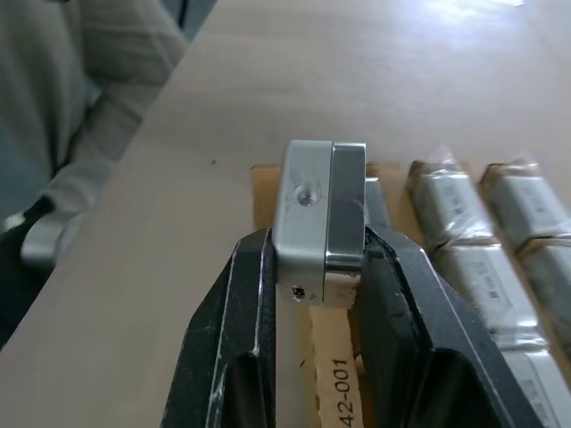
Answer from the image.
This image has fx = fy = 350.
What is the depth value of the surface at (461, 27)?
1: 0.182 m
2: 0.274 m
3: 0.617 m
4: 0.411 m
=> 4
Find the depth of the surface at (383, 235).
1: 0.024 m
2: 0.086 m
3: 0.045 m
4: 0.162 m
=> 2
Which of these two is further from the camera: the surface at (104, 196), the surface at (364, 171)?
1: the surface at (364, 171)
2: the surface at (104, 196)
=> 2
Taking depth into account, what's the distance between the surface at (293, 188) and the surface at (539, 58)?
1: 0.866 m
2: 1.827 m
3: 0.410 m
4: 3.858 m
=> 3
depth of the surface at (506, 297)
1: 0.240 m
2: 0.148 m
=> 2
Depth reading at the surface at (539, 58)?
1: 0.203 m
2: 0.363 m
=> 2
